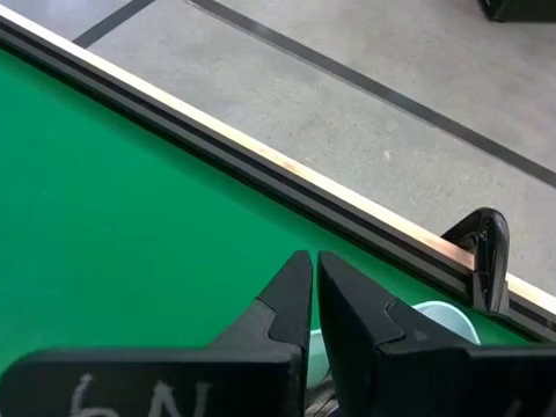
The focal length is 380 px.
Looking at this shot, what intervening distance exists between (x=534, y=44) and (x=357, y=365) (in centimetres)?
249.5

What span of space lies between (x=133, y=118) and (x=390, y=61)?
1.674m

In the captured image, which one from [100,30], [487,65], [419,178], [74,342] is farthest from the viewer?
[487,65]

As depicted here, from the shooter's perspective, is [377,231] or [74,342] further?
[377,231]

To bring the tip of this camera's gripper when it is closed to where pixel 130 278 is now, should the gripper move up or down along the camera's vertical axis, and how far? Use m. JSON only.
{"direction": "down", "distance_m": 0.030}

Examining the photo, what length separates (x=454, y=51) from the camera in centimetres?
184.1

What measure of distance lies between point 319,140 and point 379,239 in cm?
120.2

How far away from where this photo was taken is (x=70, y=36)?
152.7cm

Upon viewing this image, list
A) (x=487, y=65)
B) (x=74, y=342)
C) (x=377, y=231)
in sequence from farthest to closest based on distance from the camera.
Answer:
1. (x=487, y=65)
2. (x=377, y=231)
3. (x=74, y=342)

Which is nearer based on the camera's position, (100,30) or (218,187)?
(218,187)

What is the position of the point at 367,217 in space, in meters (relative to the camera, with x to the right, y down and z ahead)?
(0.068, 0.006, 0.285)

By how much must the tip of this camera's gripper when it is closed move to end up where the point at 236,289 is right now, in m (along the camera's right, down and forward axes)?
(-0.041, 0.038, 0.152)

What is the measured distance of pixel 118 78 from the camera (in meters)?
0.323

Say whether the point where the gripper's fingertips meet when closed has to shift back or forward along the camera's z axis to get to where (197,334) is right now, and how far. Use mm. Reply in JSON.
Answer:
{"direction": "forward", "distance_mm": 136}

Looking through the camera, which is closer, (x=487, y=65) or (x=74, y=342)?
(x=74, y=342)

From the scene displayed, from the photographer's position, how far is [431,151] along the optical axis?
1.487m

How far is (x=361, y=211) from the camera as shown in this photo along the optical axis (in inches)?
11.30

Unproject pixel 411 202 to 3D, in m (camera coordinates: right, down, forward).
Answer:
(0.486, -0.023, 1.361)

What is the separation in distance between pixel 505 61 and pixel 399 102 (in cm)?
73.3

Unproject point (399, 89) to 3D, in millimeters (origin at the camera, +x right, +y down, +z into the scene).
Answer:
(536, -525, 1655)

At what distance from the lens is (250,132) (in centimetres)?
142.4

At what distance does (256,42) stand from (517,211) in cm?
127.4

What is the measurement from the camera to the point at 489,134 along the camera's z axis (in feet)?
5.260

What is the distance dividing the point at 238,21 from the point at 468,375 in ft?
6.261

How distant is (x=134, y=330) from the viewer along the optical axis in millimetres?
243

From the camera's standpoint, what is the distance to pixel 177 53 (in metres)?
1.572

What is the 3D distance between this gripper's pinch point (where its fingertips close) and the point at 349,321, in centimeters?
3.4
